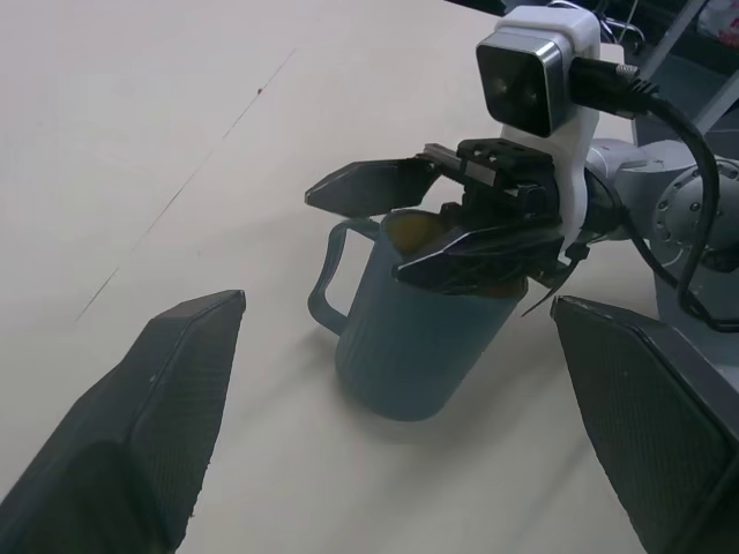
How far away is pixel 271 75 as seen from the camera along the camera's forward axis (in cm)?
45.8

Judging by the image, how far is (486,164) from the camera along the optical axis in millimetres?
209

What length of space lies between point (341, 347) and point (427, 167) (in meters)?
0.110

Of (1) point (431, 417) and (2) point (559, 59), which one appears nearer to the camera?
(2) point (559, 59)

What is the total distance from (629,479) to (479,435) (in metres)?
0.196

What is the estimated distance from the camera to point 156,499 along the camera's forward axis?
2.43 inches

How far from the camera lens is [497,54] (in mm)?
185

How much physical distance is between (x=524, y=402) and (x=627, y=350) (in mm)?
216

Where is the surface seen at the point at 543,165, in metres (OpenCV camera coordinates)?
(0.080, -0.052, 0.207)

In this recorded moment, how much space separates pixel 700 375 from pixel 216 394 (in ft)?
0.255

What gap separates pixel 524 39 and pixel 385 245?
0.331ft

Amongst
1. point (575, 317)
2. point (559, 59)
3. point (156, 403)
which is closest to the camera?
point (156, 403)

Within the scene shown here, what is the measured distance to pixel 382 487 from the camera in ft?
0.774

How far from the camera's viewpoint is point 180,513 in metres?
0.069

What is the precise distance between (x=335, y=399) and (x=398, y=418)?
3.8 cm

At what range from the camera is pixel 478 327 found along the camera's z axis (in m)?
0.207

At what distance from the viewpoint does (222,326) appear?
0.283ft

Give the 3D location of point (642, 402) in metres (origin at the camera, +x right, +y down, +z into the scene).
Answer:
(0.043, 0.019, 0.071)

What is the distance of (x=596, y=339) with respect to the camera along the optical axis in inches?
3.30

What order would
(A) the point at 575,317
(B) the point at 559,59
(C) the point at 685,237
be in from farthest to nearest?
(C) the point at 685,237 > (B) the point at 559,59 > (A) the point at 575,317

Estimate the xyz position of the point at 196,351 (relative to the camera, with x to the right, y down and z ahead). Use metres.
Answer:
(-0.028, 0.012, 0.073)

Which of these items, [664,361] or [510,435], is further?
[510,435]

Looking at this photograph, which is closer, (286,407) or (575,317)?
(575,317)
